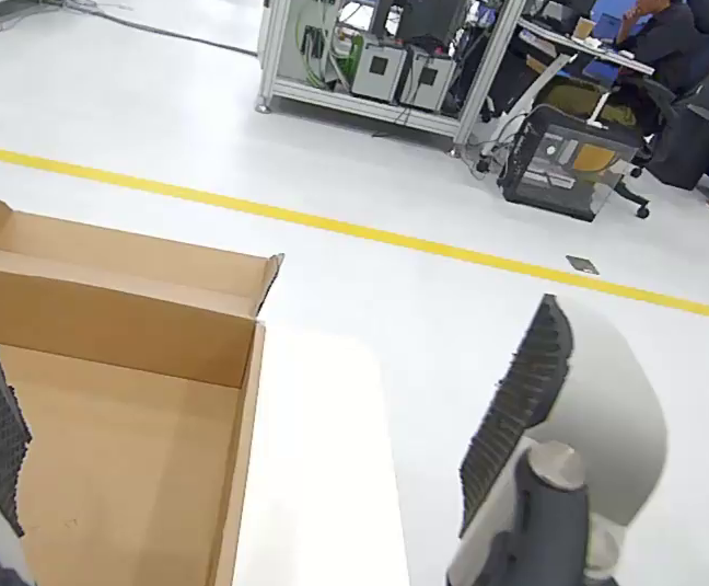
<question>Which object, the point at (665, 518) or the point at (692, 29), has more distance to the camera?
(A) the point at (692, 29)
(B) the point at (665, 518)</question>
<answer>A</answer>
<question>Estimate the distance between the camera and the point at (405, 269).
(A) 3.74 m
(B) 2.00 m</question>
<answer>B</answer>
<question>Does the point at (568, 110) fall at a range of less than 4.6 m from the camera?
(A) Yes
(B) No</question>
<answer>A</answer>
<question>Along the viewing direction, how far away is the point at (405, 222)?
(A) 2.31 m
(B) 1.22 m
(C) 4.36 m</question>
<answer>A</answer>
